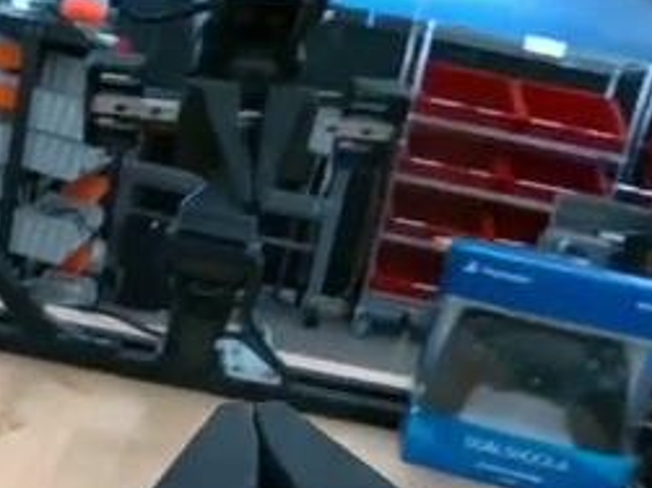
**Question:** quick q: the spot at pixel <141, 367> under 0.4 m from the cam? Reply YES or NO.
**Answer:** NO.

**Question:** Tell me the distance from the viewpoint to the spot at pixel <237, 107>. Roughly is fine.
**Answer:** Around 0.45 m.

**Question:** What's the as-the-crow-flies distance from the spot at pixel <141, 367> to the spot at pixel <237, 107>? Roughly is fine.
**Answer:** Around 0.35 m.

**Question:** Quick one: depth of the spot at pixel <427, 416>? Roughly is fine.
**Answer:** 0.69 m.

